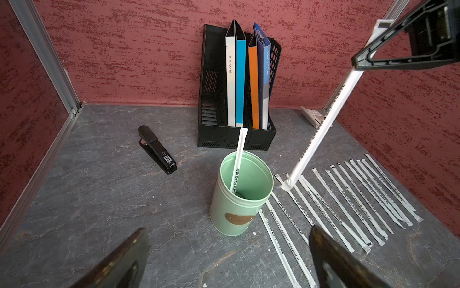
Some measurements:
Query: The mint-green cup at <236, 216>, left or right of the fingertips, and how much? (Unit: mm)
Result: 16 mm right.
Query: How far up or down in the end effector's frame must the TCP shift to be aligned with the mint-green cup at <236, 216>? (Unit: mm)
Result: 168 mm down.
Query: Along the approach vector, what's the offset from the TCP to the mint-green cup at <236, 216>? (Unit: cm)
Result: 15.2 cm.
